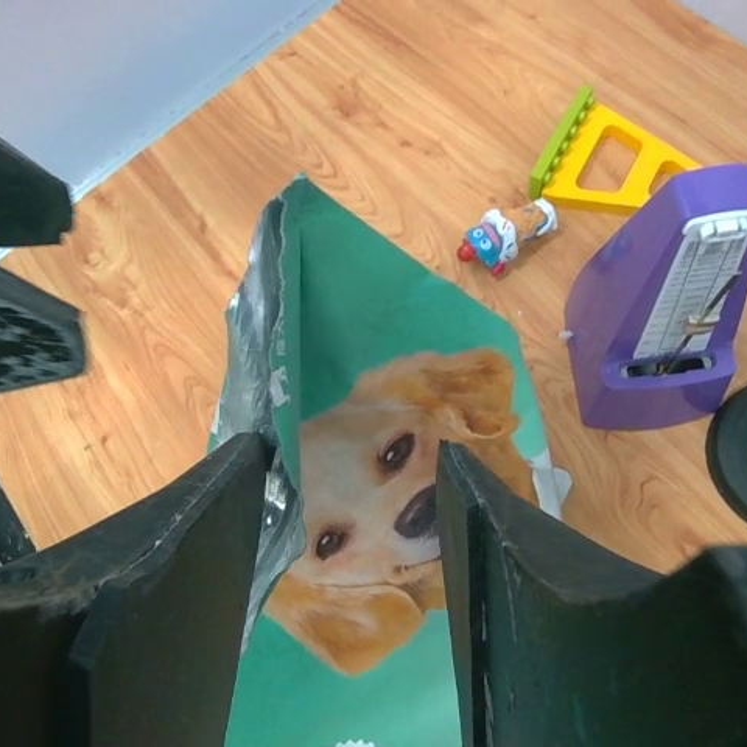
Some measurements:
lateral move to align with the bag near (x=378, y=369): right: 0.3 inches
lateral move to align with the purple metronome: right: 6.2 inches
the bag depth along approach from the fingertips: 1.4 inches
the purple metronome distance along gripper axis: 6.9 inches
